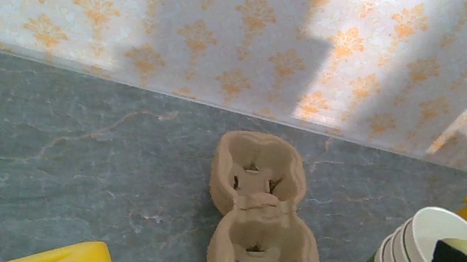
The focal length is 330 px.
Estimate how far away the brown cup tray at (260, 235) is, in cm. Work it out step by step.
Physical span ≈ 10.0 cm
Edges: (215, 230), (310, 230)
Span in the image = 310 - 215 = 95 px
Depth = focal length · physical span / span in the image = 330 · 10.0 / 95 = 34.7 cm
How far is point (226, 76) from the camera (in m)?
0.542
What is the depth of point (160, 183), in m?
0.419
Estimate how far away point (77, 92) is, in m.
0.473
